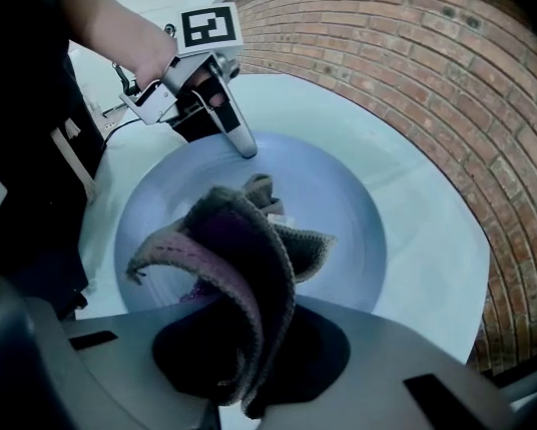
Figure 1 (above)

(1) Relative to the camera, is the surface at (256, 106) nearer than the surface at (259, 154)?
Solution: No
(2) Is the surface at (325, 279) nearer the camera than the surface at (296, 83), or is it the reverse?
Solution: The surface at (325, 279)
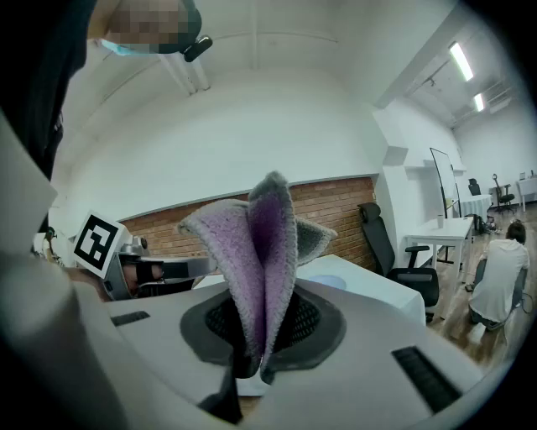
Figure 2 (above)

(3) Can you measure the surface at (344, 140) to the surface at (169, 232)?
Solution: 192.5cm
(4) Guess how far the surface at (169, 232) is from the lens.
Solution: 104.9cm
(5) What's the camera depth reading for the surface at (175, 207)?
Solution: 106.6cm
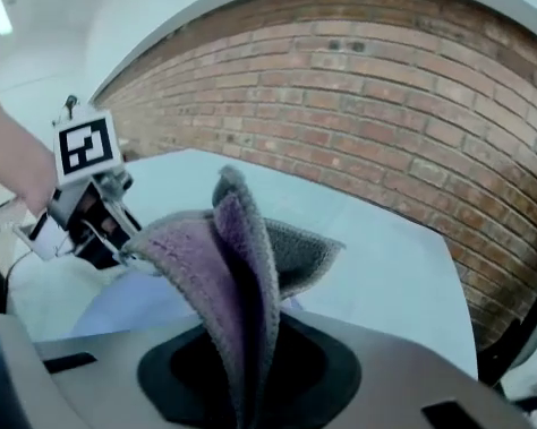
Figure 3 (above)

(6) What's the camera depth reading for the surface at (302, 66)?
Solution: 45.3cm
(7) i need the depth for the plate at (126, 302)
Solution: 14.9cm
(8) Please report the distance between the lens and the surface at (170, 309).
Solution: 16.2cm
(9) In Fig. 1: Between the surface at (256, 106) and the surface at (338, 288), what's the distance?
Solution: 40.8cm
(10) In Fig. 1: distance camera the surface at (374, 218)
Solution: 14.2cm
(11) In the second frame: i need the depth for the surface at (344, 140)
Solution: 102.5cm
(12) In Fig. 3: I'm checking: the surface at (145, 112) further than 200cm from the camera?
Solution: No
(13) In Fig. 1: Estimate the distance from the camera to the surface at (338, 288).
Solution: 12.0cm
